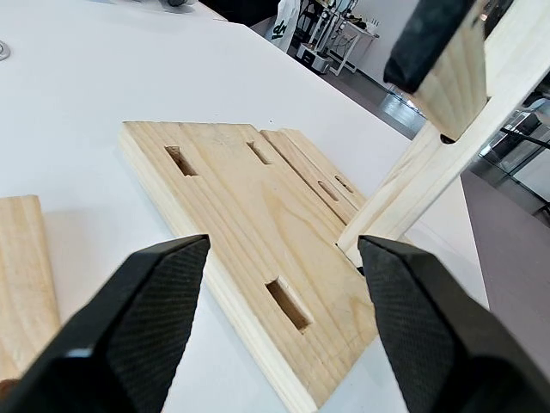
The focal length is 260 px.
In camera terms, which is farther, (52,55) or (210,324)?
(52,55)

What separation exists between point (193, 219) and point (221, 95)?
26.9cm

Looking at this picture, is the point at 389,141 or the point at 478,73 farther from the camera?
the point at 389,141

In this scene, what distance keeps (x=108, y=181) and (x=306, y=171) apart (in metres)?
0.182

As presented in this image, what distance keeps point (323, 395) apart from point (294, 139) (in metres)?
0.271

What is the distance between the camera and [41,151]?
0.594 ft

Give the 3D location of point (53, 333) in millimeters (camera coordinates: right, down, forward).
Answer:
(-94, 45, 108)

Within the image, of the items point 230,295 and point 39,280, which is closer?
point 39,280

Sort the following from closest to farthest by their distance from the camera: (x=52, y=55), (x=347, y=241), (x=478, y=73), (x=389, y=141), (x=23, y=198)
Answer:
(x=478, y=73) → (x=23, y=198) → (x=347, y=241) → (x=52, y=55) → (x=389, y=141)

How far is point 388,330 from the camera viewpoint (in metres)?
0.077

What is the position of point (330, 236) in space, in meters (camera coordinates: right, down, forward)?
(0.043, 0.009, 0.226)

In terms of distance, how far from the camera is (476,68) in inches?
4.26

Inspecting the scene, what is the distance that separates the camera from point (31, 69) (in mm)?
236

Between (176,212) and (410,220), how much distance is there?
159 millimetres

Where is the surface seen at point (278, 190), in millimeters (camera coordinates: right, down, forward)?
(-2, -32, 236)

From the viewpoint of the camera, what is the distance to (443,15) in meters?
0.082

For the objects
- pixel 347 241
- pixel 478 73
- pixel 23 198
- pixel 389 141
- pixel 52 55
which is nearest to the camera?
pixel 478 73

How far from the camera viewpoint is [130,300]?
0.057 m

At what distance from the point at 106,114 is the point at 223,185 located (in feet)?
0.445

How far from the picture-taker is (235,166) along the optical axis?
23.1cm

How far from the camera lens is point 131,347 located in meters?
0.056

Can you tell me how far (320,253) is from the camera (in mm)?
205

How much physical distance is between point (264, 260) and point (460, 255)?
320mm
